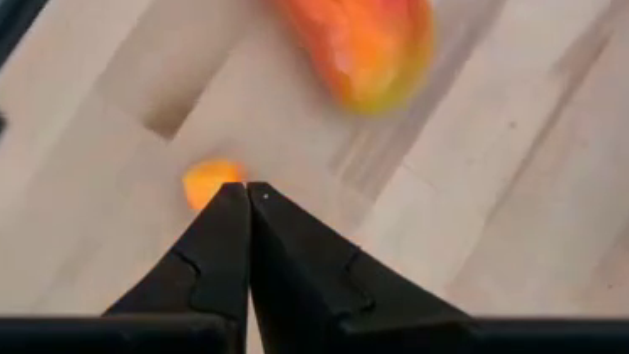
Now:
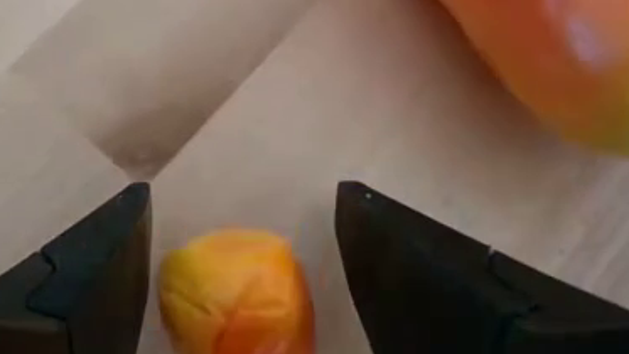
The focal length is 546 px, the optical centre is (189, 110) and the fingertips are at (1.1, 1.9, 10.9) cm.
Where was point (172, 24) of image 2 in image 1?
[171, 54]
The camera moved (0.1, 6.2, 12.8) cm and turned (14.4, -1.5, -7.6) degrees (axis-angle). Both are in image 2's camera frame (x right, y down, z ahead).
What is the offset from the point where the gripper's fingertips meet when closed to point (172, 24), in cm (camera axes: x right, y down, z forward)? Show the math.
Same point in image 1: (171, 54)
Lens distortion: small
Corrected for the turn = (171, 54) rotated by (-14.4, 1.5, 7.6) degrees = (184, 191)
Shift in y = 191 - 24 = 167 px
Pixels from centre = 191 - 110 = 81 px
Depth = (focal length * move down - pixels from centre * move ahead) / shift = (546 * 6.2 - 81 * 12.8) / 167 = (3385.2 - 1036.8) / 167 = 2348.4 / 167 = 14.1 cm
Right of the camera = (x - centre x) * depth / focal length = (172 - 189) * 14.1 / 546 = -0.4 cm
Down from the camera = (y - centre y) * depth / focal length = (24 - 110) * 14.1 / 546 = -2.2 cm
Offset = (right, down, depth) - fingertips = (-0.4, -2.2, 14.1) - (1.1, 1.9, 10.9) = (-1.5, -4.1, 3.2) cm
Between the fingers? no
